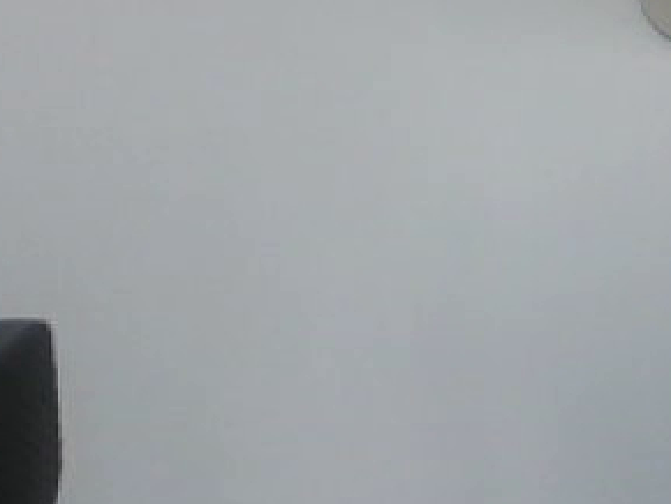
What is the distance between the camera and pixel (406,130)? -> 44.6 cm
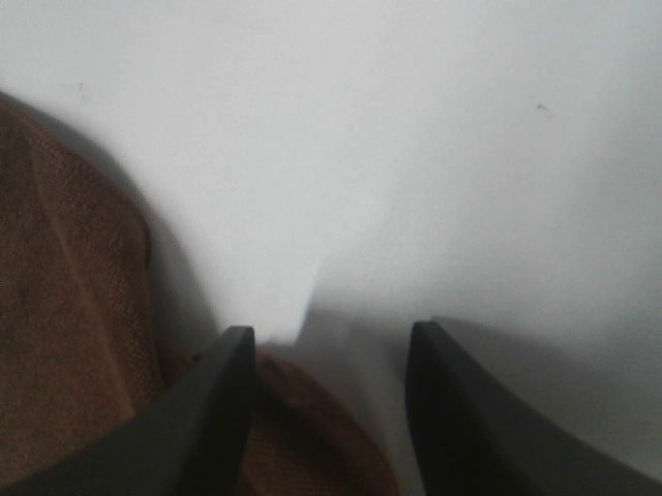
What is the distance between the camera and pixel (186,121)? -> 13.5 cm
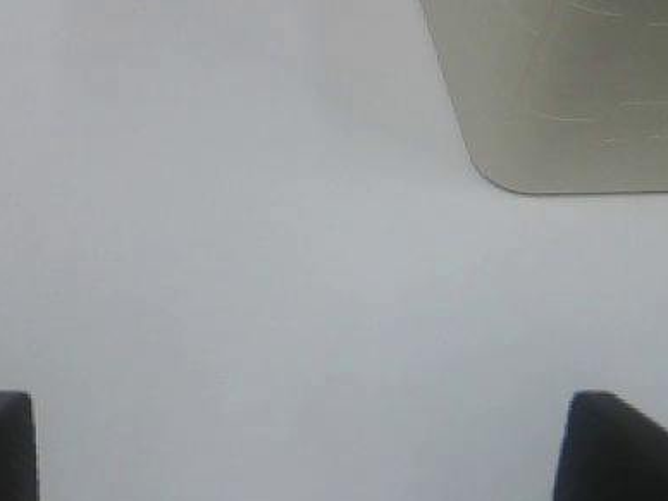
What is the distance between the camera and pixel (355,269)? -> 44.6 cm
